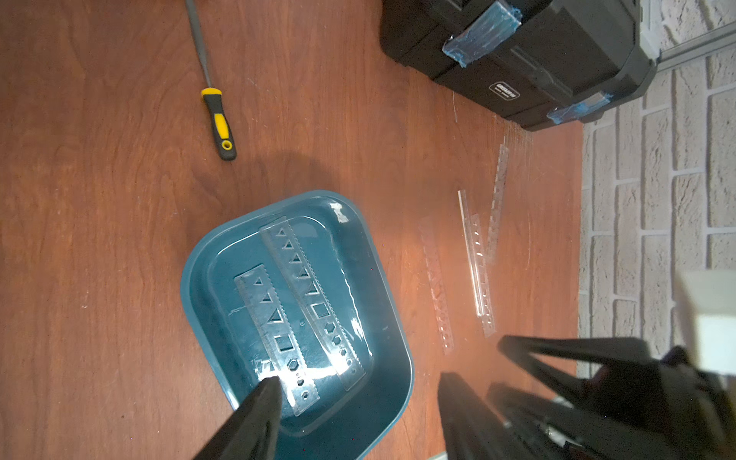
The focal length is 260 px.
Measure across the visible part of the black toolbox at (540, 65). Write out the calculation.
Real size: about 34.2 cm
Endpoints: (405, 65), (656, 65)
Size in pixels = 656 - 405 = 251 px
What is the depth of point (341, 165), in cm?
31.8
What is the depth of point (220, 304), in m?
0.246
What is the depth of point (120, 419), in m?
0.214
